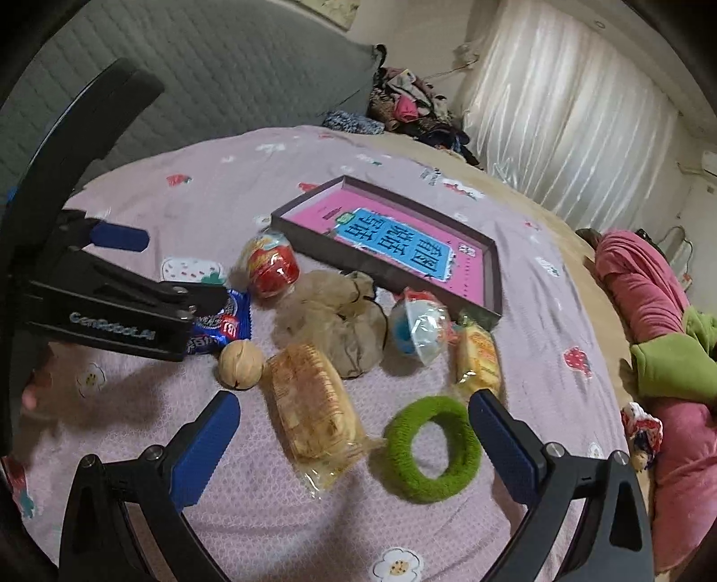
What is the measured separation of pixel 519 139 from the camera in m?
1.752

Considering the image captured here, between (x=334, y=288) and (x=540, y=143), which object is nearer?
(x=334, y=288)

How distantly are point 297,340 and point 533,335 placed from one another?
309 mm

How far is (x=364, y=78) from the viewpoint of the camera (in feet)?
3.897

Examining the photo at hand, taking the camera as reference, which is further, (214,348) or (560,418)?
(560,418)

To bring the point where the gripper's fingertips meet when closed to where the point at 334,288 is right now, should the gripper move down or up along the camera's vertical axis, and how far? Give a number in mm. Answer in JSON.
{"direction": "up", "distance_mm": 56}

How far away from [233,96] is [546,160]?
2.530 meters

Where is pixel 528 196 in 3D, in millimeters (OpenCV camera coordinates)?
(1611, -1095, 2040)

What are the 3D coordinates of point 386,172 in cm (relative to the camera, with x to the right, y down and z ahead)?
(7.5, -35.1, 61.8)

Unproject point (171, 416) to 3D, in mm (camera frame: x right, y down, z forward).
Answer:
(-121, 68, 142)

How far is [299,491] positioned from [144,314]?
125 millimetres

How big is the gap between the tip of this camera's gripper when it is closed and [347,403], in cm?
3.2

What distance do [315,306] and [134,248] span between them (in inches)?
6.24

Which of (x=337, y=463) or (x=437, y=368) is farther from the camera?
(x=437, y=368)

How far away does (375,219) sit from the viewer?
430 millimetres

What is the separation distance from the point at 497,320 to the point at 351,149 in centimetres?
67.1

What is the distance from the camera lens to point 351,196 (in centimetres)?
47.0

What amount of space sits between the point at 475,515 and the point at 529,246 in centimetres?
61.6

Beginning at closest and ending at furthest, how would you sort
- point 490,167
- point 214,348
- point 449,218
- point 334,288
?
point 214,348 → point 334,288 → point 449,218 → point 490,167

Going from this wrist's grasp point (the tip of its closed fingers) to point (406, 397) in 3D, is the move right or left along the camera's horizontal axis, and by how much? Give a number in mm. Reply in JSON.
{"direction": "right", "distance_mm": 39}

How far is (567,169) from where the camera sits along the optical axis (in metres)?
1.736

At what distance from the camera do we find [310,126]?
2.705 ft

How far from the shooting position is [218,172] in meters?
0.419

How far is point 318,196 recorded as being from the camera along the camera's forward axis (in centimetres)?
41.7

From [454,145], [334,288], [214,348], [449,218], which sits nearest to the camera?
[214,348]

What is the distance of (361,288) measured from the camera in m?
0.229

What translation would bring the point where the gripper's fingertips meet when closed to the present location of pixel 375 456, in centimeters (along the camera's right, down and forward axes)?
(1.2, 5.8, 3.4)
